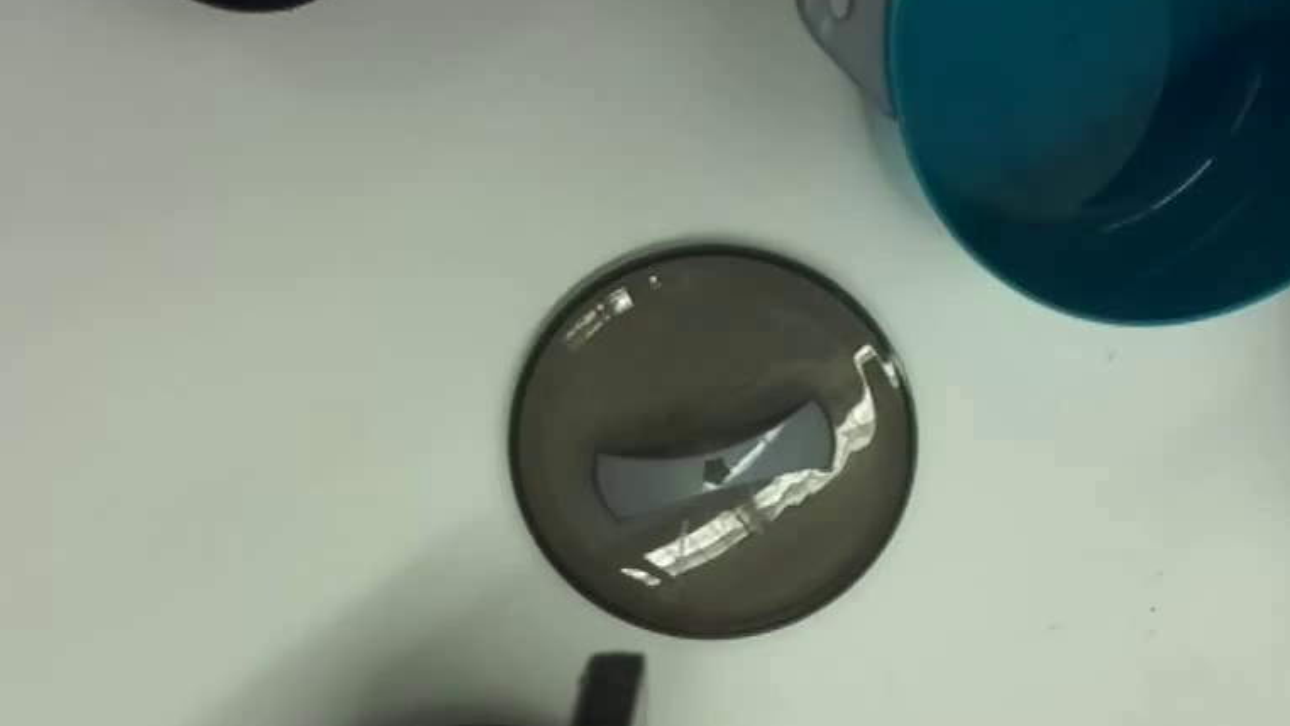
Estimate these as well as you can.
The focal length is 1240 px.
Operator: How much is the width of the lid in centimeters? Round it.
Robot: 11
Operator: What is the depth value of the blue pot in centimeters? Round it.
Robot: 32
Operator: Where along the depth axis is the lid, counting from the camera in centimeters? Round it.
Robot: 34
